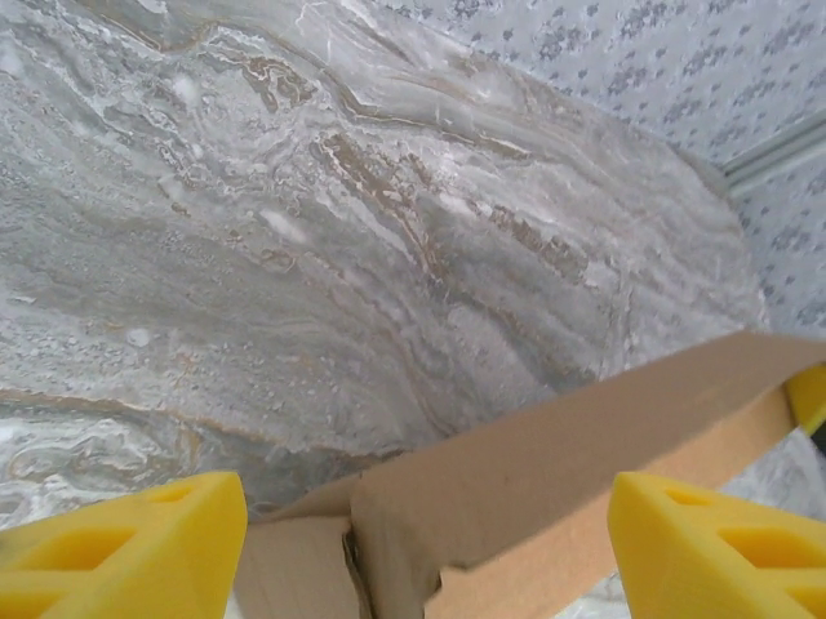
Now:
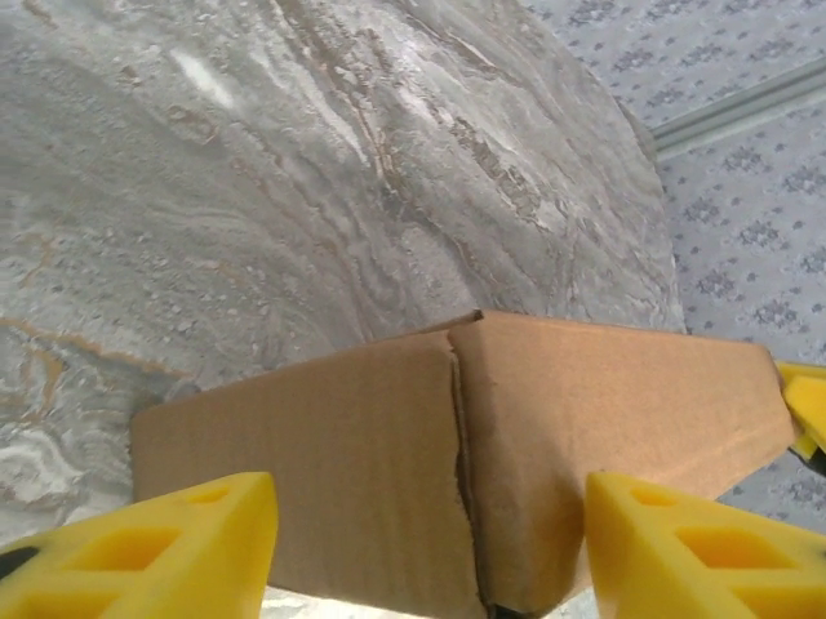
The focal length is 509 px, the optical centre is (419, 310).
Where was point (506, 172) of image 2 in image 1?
[548, 243]
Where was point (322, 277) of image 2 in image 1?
[380, 359]
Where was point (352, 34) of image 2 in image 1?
[396, 161]
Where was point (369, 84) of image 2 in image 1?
[412, 197]
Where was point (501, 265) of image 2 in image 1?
[548, 327]
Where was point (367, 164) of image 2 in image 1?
[413, 262]
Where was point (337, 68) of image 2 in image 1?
[384, 192]
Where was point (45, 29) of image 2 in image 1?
[184, 219]
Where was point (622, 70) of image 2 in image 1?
[673, 120]
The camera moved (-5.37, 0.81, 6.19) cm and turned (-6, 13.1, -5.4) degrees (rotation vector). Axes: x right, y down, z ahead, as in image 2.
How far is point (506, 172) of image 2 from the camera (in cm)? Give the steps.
In image 1: (548, 243)
Lens distortion: small
Corrected for the turn = (548, 243) rotated by (6, -13.1, 5.4) degrees = (438, 198)
Disparity in x = 438 - 506 = -68 px
Pixels from centre = 438 - 419 = 19 px
Depth = (focal length * move right - pixels from centre * move ahead) / disparity = (509 * (-5.37) - 19 * 6.19) / (-68) = (-2733.33 - 117.61) / (-68) = -2850.94 / (-68) = 41.9 cm
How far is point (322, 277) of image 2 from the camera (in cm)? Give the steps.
In image 1: (380, 359)
Lens distortion: small
Corrected for the turn = (380, 359) rotated by (6, -13.1, 5.4) degrees = (257, 297)
Disparity in x = 257 - 322 = -65 px
Pixels from centre = 257 - 419 = -162 px
Depth = (focal length * move right - pixels from centre * move ahead) / disparity = (509 * (-5.37) - (-162) * 6.19) / (-65) = (-2733.33 - (-1002.78)) / (-65) = -1730.55 / (-65) = 26.6 cm
